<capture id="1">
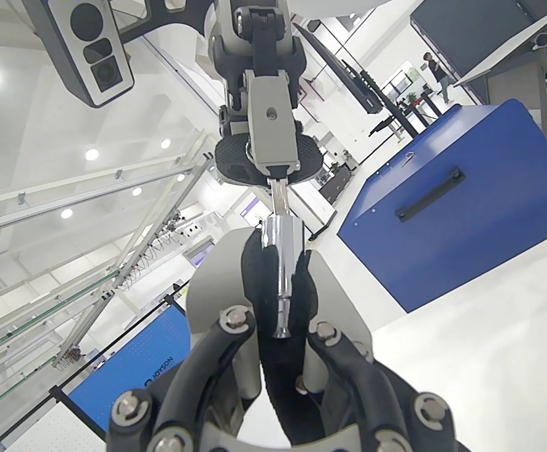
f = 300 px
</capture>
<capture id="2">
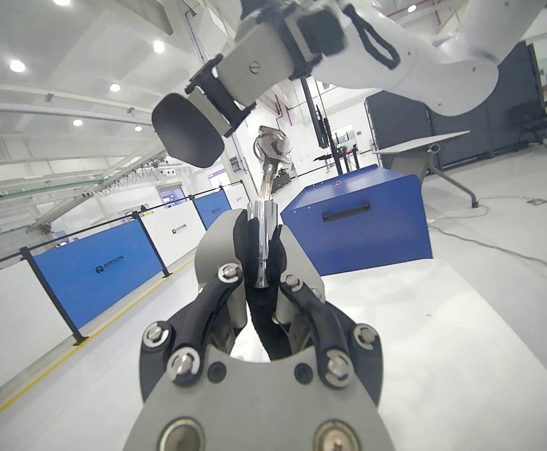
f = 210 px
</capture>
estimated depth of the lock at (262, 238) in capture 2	12 cm
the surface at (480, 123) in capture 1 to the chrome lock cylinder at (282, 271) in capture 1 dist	57 cm
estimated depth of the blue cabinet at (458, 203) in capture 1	55 cm
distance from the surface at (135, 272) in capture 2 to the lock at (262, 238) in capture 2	350 cm
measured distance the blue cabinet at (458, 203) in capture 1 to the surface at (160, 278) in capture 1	683 cm
